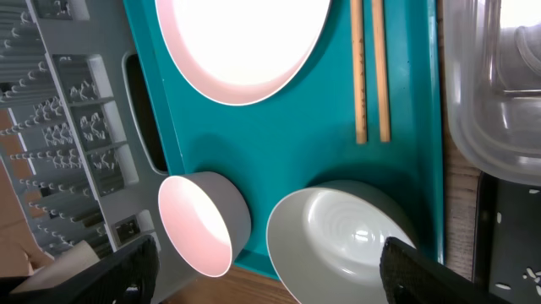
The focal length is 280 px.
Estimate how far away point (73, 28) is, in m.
0.285
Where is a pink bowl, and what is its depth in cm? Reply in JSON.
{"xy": [204, 209], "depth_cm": 35.2}
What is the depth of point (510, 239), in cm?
16.8
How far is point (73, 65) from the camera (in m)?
0.288
